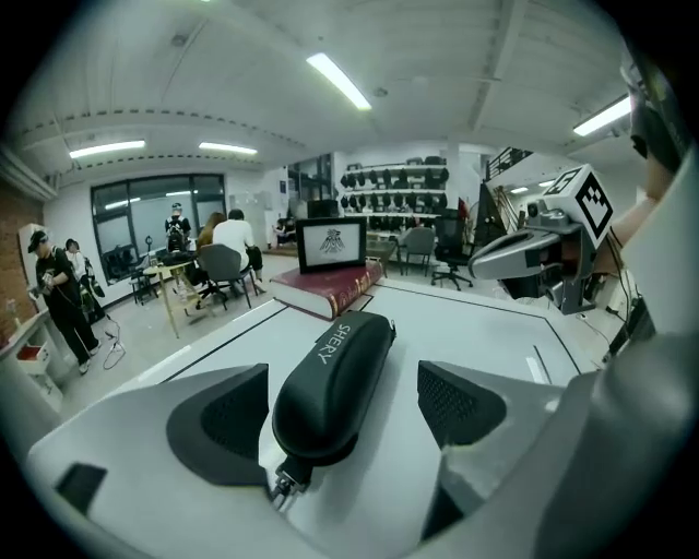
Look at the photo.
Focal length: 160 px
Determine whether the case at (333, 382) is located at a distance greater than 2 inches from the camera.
Yes.

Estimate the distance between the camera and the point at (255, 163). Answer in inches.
Around 160.0 inches.

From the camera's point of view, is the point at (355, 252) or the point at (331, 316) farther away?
The point at (355, 252).

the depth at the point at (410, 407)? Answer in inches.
Around 5.0 inches.

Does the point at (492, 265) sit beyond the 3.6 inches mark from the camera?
Yes.

